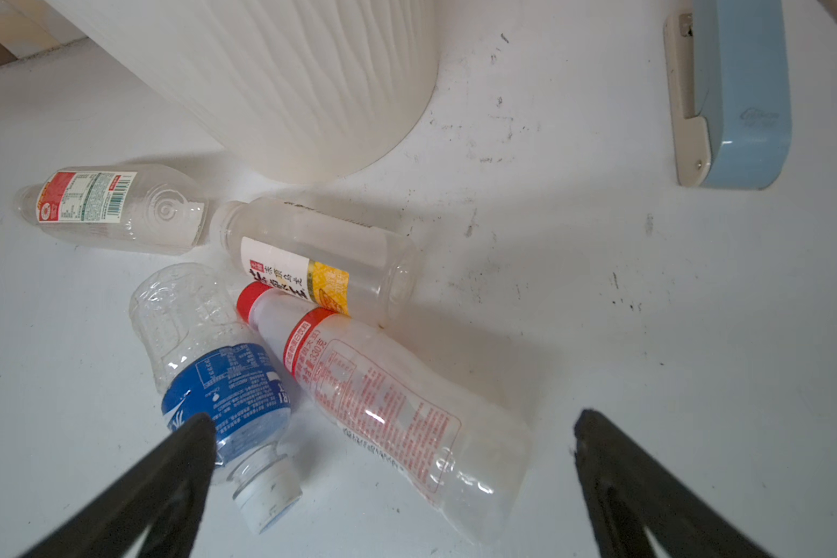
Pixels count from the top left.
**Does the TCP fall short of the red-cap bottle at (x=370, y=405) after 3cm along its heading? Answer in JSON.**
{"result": true}

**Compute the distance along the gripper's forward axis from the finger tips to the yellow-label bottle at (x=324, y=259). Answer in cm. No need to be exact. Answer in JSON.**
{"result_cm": 13}

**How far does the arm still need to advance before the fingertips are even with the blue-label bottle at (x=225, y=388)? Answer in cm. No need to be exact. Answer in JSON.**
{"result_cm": 8}

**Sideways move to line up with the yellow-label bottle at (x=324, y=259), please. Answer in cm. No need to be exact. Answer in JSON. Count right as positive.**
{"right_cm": -4}

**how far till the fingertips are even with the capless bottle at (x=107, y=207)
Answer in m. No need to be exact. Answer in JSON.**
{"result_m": 0.18}

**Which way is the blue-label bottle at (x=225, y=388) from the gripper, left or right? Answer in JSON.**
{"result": "left"}

